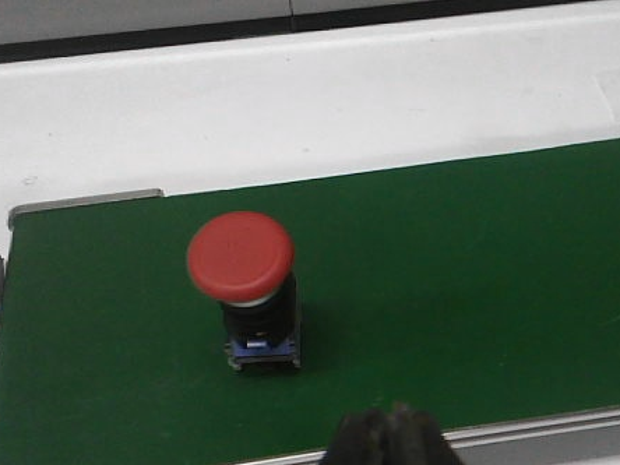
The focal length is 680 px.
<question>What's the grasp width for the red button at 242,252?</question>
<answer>3.8 cm</answer>
